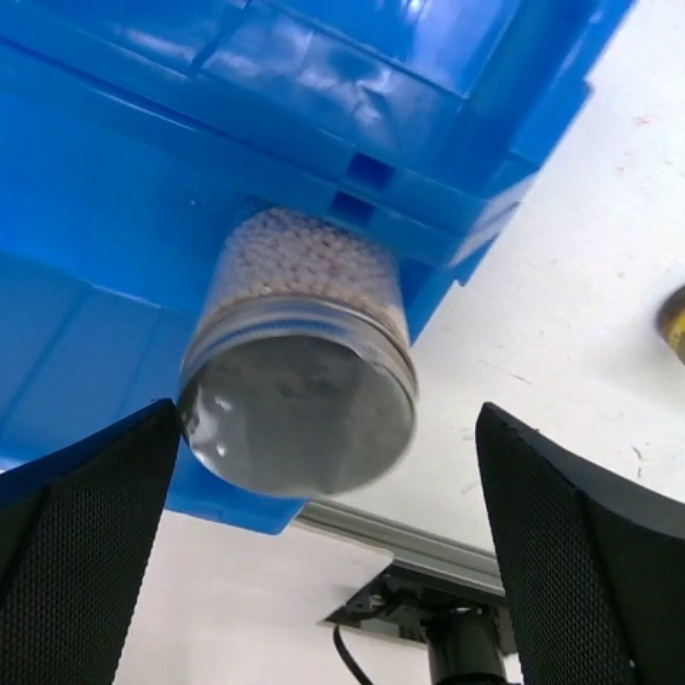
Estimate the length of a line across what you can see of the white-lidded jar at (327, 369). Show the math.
True span ≈ 5.6 cm
Endpoints: (199, 324), (414, 400)
Span in the image = sqrt((414 - 199)^2 + (400 - 324)^2) = 228 px
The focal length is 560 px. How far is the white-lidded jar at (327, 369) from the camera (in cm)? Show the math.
Depth = focal length * true span / span in the image = 560 * 5.6 / 228 = 13.8 cm
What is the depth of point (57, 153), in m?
0.24
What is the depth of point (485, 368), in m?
0.33
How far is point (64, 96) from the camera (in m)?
0.13
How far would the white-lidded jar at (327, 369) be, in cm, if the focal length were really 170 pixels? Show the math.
Depth = focal length * true span / span in the image = 170 * 5.6 / 228 = 4.2 cm
